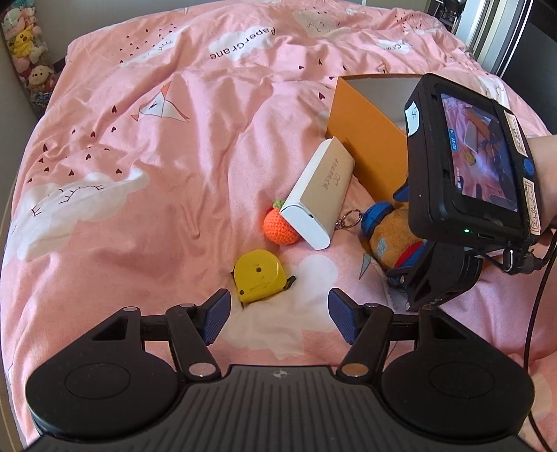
Q1. Where along the depth axis is the box seen at (369, 146), counting from the camera? Reply in plain English.
A1. About 29.7 centimetres.

Q2. Looking from the camera, how much further away is the bedspread seen at (146, 146) than the surface at (376, 280)? Reply in plain English.
A2. About 8.8 centimetres.

Q3. hey which is further back, the surface at (94, 263) or the tape measure seen at (259, 275)
Reply in plain English.
A3. The tape measure seen at (259, 275) is the farther one.

Q4. Does the surface at (250, 49) appear deeper in the image than the power bank seen at (319, 194)?
A4. Yes.

